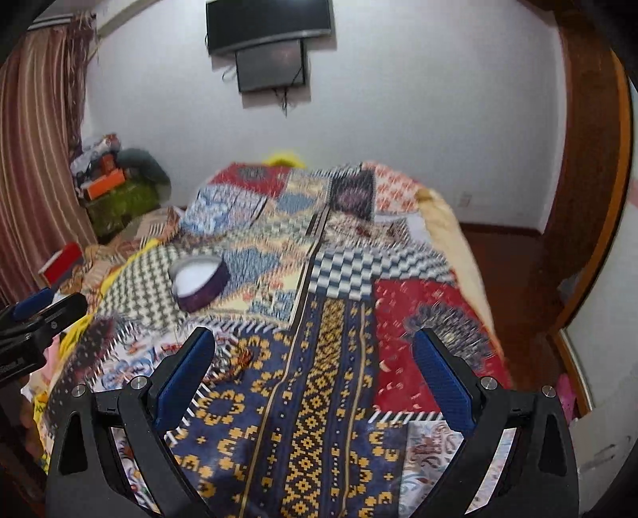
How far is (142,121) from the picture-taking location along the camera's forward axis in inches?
50.31

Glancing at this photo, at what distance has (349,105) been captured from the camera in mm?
1196

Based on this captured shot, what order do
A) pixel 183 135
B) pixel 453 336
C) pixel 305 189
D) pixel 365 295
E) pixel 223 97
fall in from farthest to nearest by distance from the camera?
pixel 183 135, pixel 223 97, pixel 305 189, pixel 365 295, pixel 453 336

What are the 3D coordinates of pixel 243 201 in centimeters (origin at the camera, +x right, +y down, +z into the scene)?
(-19.4, -18.0, 67.5)

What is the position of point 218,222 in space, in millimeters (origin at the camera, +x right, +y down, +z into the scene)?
(-244, -108, 613)

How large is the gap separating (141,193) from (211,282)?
1.617 metres

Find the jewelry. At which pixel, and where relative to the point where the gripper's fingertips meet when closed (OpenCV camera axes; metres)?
[233, 360], offset (-0.076, 0.058, 0.090)

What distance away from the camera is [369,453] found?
0.506 ft

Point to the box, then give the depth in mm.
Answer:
(199, 283), 345 mm

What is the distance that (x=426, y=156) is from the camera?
1.313 m

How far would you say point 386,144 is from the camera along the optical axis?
4.315ft

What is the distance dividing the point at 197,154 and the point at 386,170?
52.17 inches

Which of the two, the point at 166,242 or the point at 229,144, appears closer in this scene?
the point at 166,242

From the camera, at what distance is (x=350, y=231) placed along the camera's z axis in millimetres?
492

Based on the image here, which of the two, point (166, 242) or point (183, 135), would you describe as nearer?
point (166, 242)

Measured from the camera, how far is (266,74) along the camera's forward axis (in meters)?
1.060

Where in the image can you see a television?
(269, 24)

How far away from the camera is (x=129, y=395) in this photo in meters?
0.056

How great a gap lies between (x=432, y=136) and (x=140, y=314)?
1607 millimetres

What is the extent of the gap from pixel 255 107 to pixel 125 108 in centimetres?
112.2
